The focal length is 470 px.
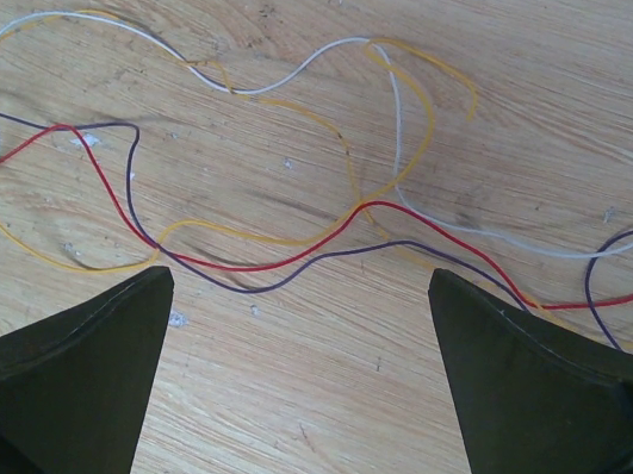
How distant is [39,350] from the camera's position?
0.080 metres

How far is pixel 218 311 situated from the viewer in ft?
0.859

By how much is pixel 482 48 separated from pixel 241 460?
26.3 centimetres

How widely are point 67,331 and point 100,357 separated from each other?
12mm

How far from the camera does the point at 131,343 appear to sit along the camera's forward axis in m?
0.116

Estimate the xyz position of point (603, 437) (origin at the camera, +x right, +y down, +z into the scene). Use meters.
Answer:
(0.040, 0.028, 0.065)

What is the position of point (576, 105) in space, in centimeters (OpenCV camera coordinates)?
(14.1, -7.2, 25.1)

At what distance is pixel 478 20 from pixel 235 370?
0.238 metres

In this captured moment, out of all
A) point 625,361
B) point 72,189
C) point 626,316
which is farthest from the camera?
point 72,189

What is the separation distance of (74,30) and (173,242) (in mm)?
144

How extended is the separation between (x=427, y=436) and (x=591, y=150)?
0.579 ft

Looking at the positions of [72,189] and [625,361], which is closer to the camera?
[625,361]

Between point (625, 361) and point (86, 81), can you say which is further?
point (86, 81)

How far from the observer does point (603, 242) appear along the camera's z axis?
24.7 cm

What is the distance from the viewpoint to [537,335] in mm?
92

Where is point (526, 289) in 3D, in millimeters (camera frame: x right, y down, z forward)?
(111, 28, 249)

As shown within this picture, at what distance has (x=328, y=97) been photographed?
0.262 m

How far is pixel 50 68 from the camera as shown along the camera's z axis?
27.6 cm

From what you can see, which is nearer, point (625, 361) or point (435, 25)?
point (625, 361)

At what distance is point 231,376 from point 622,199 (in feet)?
0.759

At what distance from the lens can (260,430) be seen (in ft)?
0.844

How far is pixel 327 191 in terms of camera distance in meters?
0.260

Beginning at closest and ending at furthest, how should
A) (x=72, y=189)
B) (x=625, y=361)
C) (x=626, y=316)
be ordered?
(x=625, y=361) < (x=626, y=316) < (x=72, y=189)
